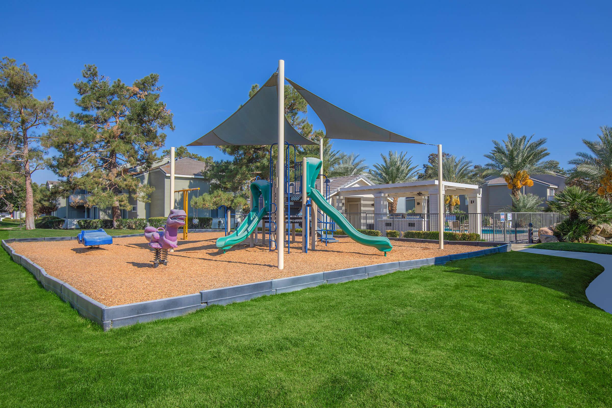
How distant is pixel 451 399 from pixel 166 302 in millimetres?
3902

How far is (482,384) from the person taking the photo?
10.2ft

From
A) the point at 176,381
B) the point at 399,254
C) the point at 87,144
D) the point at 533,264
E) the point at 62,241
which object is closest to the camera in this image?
the point at 176,381

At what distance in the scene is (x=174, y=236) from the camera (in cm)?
877

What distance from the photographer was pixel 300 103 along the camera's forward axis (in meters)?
27.3

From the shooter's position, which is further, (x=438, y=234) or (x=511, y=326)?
(x=438, y=234)

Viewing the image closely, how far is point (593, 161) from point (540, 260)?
22141mm

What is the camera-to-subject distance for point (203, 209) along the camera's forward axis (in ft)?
103

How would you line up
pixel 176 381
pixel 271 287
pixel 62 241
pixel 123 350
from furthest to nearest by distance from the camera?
1. pixel 62 241
2. pixel 271 287
3. pixel 123 350
4. pixel 176 381

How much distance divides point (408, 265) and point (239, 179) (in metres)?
20.1

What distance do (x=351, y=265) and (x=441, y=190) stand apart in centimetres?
571

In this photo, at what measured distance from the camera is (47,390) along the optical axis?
3.04 metres

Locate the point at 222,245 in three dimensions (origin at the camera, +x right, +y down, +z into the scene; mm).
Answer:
(-2457, 1223, 10180)

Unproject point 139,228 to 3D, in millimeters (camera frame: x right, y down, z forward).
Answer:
(-14411, 2153, 29875)

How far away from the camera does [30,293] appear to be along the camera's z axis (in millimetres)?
6613

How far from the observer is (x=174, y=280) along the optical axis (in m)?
7.29

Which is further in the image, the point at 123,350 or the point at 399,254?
the point at 399,254

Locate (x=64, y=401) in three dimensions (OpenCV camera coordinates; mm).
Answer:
(-2006, 1644, 2867)

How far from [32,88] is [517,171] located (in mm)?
40681

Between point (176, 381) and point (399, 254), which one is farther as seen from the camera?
point (399, 254)

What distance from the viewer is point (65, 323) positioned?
15.9 ft

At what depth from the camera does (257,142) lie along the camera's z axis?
576 inches

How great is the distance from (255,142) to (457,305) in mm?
11017
